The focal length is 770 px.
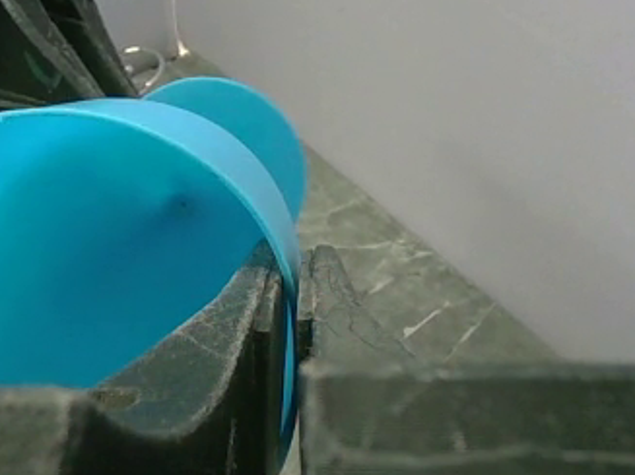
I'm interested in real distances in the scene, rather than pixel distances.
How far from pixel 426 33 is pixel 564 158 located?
0.530 ft

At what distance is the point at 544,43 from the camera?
562mm

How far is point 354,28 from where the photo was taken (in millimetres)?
733

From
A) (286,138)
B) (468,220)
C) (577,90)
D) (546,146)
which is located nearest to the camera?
(286,138)

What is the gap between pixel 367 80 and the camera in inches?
29.92

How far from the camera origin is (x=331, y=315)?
103 mm

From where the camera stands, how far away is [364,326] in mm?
100

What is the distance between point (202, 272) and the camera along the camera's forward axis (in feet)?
0.632

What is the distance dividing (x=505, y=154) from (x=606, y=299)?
0.151m

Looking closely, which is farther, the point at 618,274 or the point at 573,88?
the point at 618,274

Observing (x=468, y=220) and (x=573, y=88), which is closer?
(x=573, y=88)

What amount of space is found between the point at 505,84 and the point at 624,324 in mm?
230

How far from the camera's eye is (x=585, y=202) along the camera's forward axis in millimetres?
617

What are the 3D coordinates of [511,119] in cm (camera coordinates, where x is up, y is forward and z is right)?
(10.0, 63.2, 16.3)

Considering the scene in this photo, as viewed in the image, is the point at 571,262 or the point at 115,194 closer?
the point at 115,194

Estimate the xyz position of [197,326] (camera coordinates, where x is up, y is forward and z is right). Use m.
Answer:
(-0.011, 0.099, -0.015)

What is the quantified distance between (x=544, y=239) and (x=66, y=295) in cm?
56.2

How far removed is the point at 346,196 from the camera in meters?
0.866

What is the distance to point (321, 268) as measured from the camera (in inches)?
5.01

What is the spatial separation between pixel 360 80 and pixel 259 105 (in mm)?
504

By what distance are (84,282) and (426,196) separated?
624 millimetres

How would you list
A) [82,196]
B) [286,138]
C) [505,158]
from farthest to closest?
[505,158] > [286,138] > [82,196]

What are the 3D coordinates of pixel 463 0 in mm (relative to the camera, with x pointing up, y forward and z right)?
(192, 603, 118)
